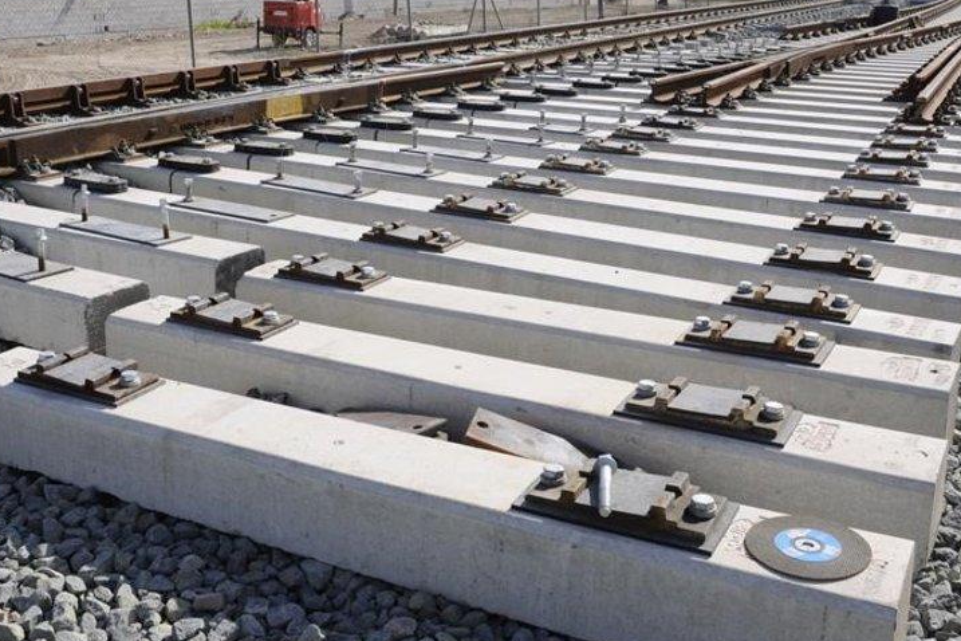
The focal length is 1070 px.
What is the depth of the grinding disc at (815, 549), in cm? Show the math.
Edge pixels: (744, 535), (869, 566)
True size ≈ 29.5 cm
Size in pixels = √((869 - 744)² + (566 - 535)²) = 129 px
Depth = focal length × true size / size in pixels = 1070 × 29.5 / 129 = 244.7 cm
